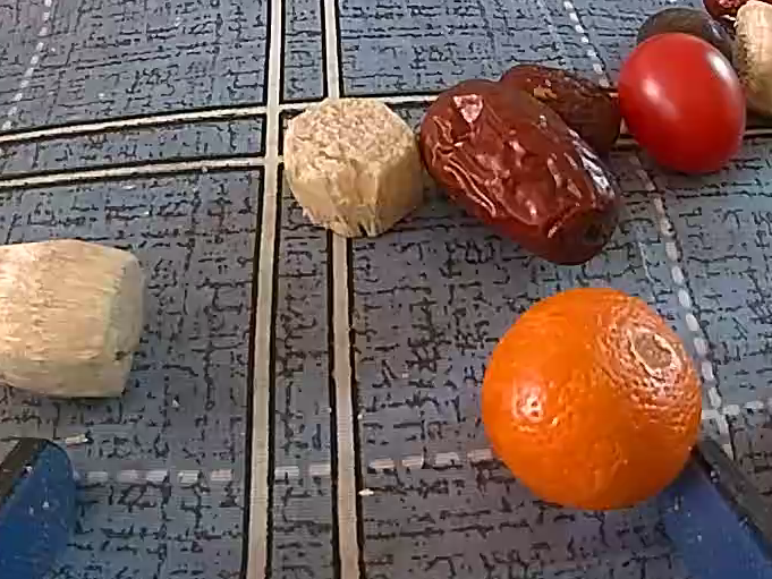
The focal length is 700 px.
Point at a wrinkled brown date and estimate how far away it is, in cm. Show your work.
Position in the image: (510, 163)
Endpoints: (428, 107), (612, 229)
Size in pixels = sqrt((612 - 428)^2 + (229 - 107)^2) = 221 px
Physical size: about 4.2 cm
Distance from the camera = focal length * physical size / size in pixels = 700 * 4.2 / 221 = 13.3 cm
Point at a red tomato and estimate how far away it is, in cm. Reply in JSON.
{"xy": [680, 92], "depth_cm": 13.7}
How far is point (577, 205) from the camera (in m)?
0.118
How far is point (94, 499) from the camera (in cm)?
10.7
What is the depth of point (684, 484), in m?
0.095
